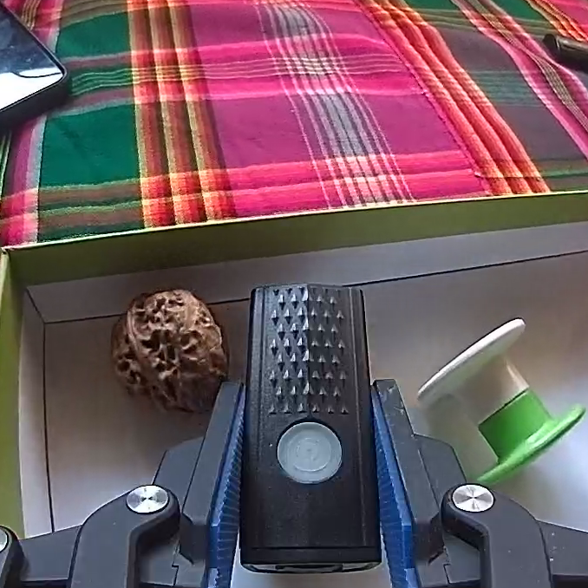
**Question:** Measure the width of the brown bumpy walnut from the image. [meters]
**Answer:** 0.028

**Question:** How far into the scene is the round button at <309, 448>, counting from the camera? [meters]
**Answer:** 0.103

